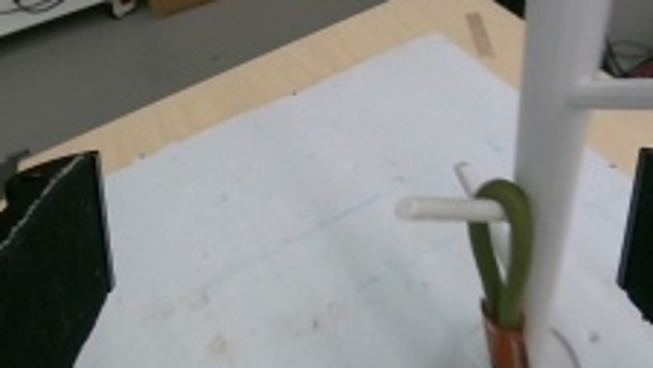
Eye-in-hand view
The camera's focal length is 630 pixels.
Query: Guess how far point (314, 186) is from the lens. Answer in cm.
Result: About 42.4 cm.
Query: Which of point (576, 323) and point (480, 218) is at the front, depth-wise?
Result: Point (480, 218).
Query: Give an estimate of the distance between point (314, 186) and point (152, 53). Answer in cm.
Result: About 142.7 cm.
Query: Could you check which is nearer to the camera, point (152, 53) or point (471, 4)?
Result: Point (471, 4).
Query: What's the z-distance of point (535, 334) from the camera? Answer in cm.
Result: About 26.7 cm.
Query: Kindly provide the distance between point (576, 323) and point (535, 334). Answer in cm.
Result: About 7.5 cm.
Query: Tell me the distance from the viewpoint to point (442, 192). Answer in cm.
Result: About 40.4 cm.
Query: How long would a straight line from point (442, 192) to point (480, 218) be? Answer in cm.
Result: About 20.2 cm.
